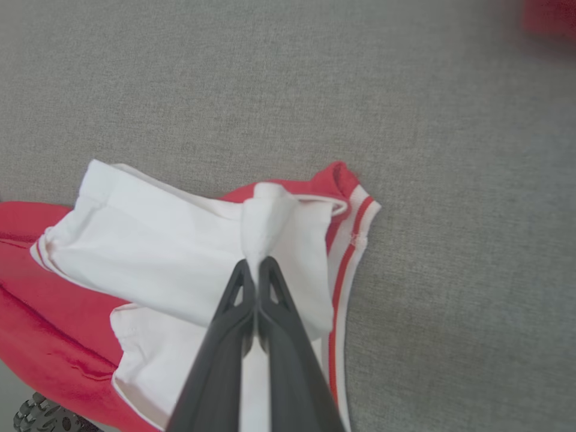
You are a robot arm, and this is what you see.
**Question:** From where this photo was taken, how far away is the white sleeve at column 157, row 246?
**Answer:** around 113 mm

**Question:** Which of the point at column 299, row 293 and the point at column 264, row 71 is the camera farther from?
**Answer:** the point at column 264, row 71

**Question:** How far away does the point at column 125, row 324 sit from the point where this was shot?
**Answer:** around 158 mm

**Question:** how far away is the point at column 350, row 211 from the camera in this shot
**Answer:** around 146 mm

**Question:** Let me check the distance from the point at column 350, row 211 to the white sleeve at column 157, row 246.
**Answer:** around 89 mm

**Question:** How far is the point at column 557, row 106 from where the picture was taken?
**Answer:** around 139 mm

